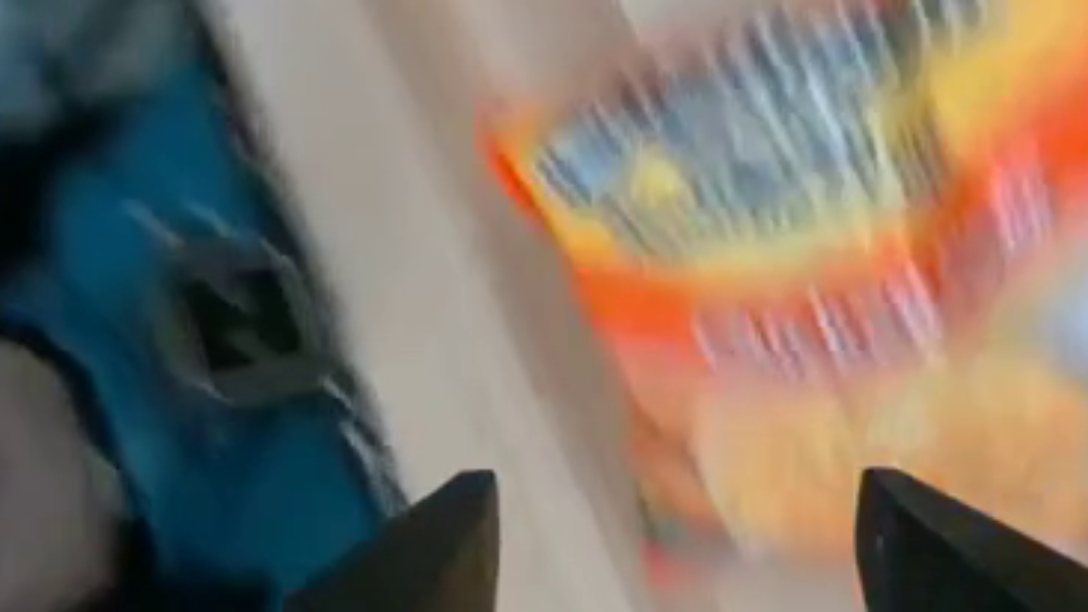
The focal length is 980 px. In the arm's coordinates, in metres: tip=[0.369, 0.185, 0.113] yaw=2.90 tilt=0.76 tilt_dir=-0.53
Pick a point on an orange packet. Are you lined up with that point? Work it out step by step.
Orange packet: pixel (970, 274)
Where the gripper would land if it went straight down: (983, 419)
Error right in the image ≈ -0.003 m
Error up in the image ≈ 0.024 m
Image right, in the arm's axes = (cos(yaw), sin(yaw)) = (cos(2.90), sin(2.90)) = (-0.971, 0.239)
Image up, in the arm's axes = (-sin(yaw), cos(yaw)) = (-0.239, -0.971)
Move = error right × image right + error up × image up = -0.003 × (-0.971, 0.239) + 0.024 × (-0.239, -0.971) = (-0.003, -0.024) m
New position = tip + move = (0.369, 0.185) + (-0.003, -0.024) = (0.366, 0.161) m
Distance to move = √((-0.003)² + (-0.024)²) = 0.024 m
Lined up (within 0.02 m)? 0.024 ≥ 0.02, so no
